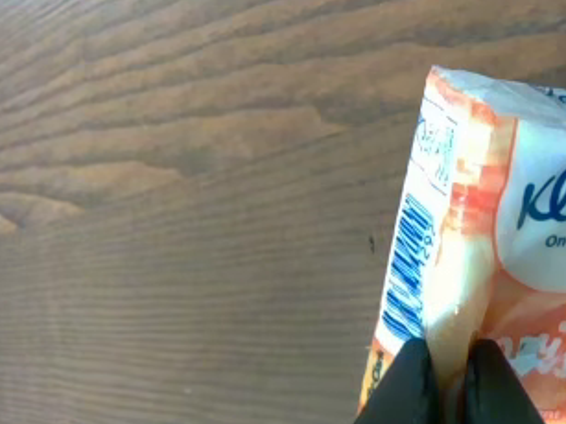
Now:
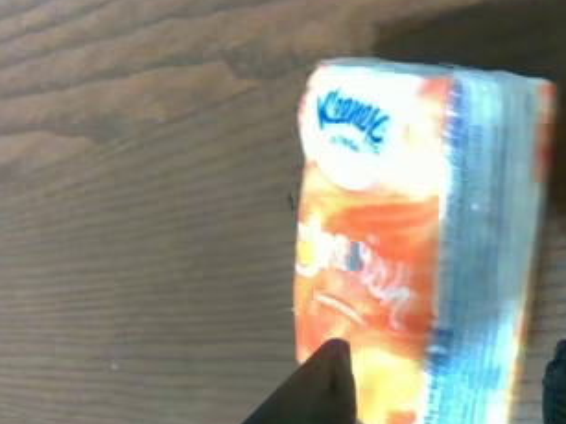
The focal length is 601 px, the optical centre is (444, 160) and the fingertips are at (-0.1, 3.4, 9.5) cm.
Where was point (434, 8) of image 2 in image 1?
[522, 66]
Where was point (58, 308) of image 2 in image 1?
[136, 330]
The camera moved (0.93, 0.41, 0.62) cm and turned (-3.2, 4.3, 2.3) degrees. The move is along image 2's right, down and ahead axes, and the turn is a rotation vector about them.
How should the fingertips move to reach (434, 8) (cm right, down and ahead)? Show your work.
In image 1: (522, 66)
Lens distortion: small
Without the rotation = (522, 66) rotated by (3.2, -4.3, -2.3) degrees = (473, 30)
Shift in x = 473 - 434 = 39 px
Pixels from centre = 473 - 444 = 29 px
Depth = (focal length * move right - pixels from centre * move ahead) / shift = (601 * 0.93 - 29 * 0.62) / 39 = (558.93 - 17.98) / 39 = 540.95 / 39 = 13.9 cm
Right of the camera = (x - centre x) * depth / focal length = (434 - 444) * 13.9 / 601 = -0.2 cm
Down from the camera = (y - centre y) * depth / focal length = (8 - 160) * 13.9 / 601 = -3.5 cm
From the fingertips = (right, down, depth) - fingertips = (-0.2, -3.5, 13.9) - (-0.1, 3.4, 9.5) = (-0.1, -6.9, 4.4) cm
Would the fingertips close on that exact spot? no
